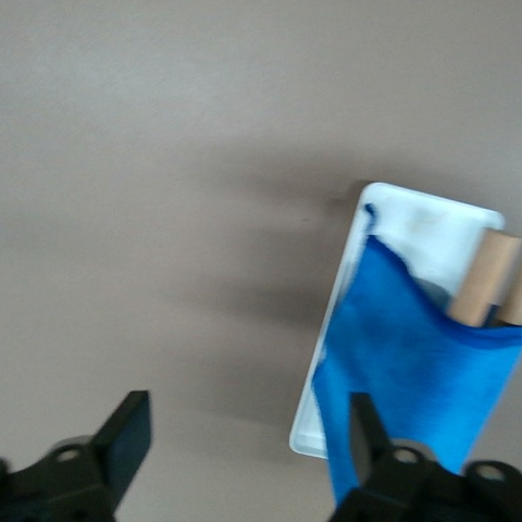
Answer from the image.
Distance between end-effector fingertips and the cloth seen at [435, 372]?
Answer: Approx. 10.1 centimetres.
